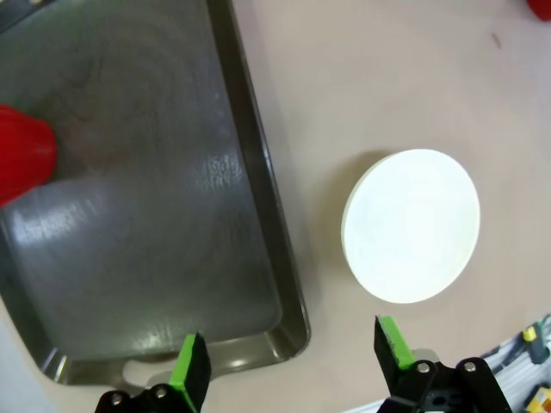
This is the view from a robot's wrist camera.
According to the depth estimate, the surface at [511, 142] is 24.6 cm from the camera.
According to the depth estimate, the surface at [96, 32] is 19.8 cm from the camera.
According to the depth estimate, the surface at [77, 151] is 21.7 cm from the camera.
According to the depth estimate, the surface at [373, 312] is 26.8 cm from the camera.
